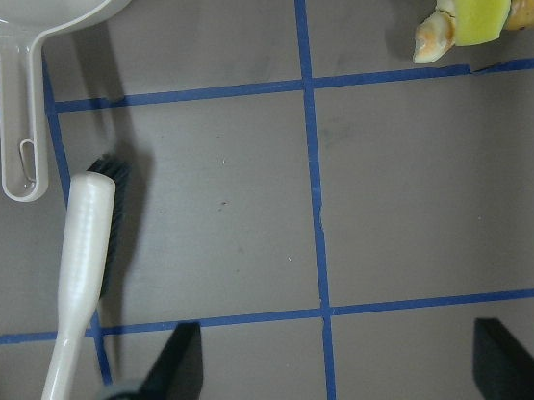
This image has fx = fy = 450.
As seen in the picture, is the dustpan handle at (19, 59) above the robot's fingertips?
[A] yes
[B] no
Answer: [A]
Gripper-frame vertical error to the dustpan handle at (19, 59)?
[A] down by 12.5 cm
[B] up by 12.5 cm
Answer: [B]
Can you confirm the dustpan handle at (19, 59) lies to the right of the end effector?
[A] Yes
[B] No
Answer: [B]
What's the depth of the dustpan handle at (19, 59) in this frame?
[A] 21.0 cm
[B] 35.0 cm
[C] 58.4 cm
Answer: [B]
